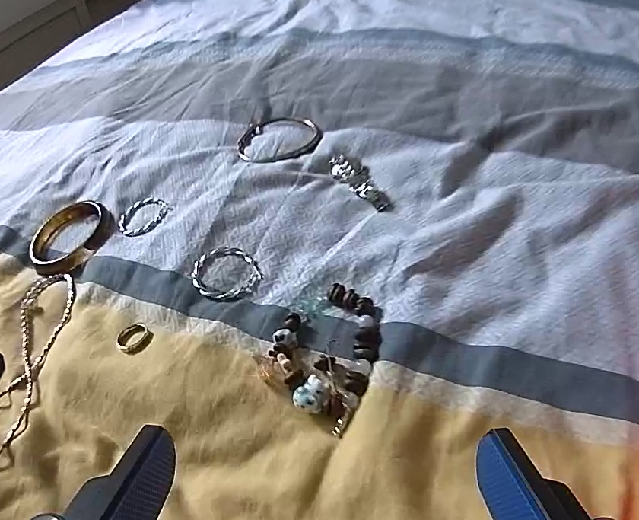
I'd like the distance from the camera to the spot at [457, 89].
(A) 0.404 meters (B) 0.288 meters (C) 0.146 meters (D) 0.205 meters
(A) 0.404 meters
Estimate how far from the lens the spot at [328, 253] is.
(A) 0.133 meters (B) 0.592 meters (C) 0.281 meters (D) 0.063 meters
(C) 0.281 meters
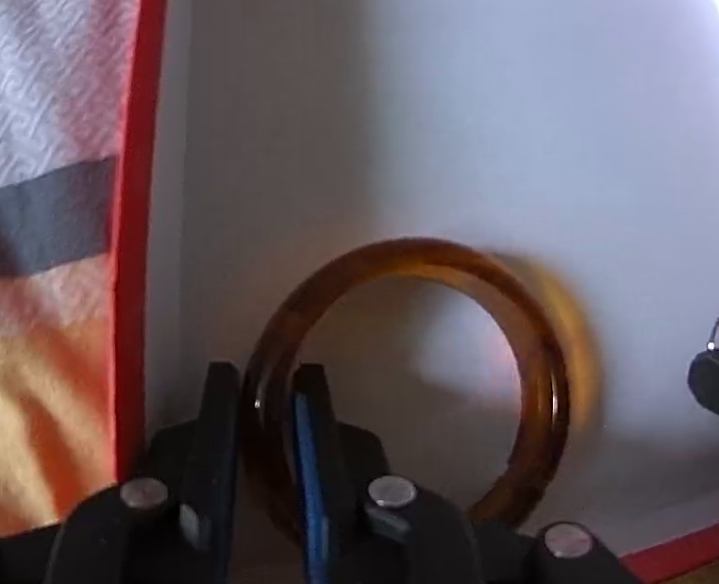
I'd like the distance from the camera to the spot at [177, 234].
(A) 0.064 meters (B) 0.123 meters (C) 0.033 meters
(B) 0.123 meters
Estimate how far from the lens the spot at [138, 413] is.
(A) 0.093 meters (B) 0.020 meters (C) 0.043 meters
(A) 0.093 meters
